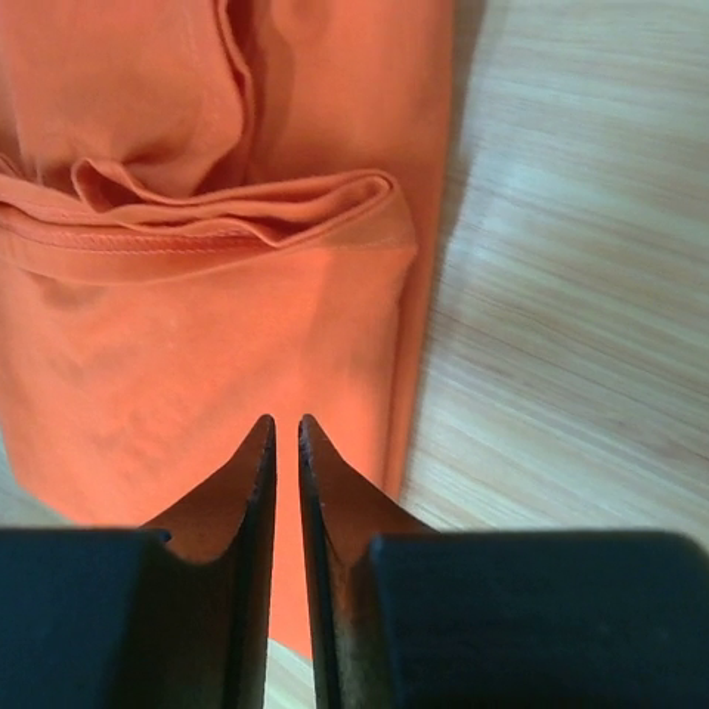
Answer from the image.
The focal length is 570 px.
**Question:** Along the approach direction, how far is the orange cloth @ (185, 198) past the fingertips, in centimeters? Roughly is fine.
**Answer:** 5 cm

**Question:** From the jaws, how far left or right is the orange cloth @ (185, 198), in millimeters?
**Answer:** left 28 mm

